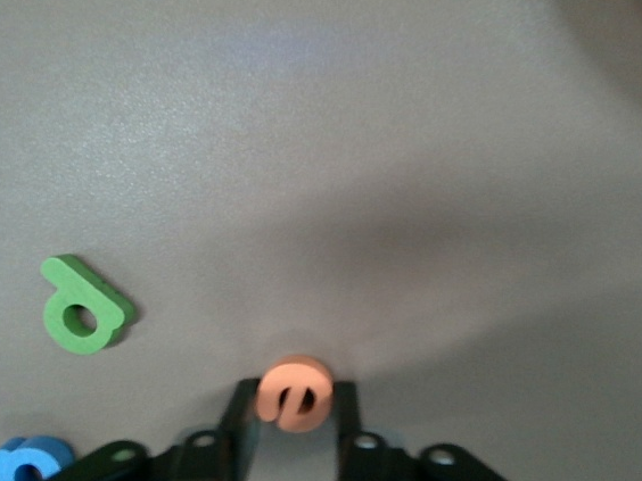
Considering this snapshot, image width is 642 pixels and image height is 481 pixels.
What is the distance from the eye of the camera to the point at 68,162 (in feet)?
0.487

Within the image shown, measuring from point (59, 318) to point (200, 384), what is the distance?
5.2 cm

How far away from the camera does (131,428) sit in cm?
15.9

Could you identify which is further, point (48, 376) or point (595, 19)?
point (48, 376)

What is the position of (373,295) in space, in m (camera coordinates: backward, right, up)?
(-0.150, 0.018, -0.019)

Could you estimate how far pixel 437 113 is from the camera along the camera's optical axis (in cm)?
14.2

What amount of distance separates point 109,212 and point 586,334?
16.9cm

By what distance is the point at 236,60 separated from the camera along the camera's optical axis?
0.143 m

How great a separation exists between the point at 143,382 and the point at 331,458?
7.3 cm

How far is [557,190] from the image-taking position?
0.144m

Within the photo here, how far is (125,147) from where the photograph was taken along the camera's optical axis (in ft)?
0.483

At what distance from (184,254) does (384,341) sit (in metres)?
0.075

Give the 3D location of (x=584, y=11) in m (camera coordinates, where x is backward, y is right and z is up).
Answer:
(-0.136, 0.082, 0.071)

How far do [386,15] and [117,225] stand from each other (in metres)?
0.112

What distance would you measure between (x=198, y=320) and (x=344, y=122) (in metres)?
0.084

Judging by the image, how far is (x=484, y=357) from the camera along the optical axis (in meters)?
0.151

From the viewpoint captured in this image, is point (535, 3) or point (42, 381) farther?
point (42, 381)

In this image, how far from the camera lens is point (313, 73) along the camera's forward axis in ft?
0.466

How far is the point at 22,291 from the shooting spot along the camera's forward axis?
0.155 metres

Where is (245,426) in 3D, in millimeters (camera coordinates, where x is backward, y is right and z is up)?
(-132, -23, -56)
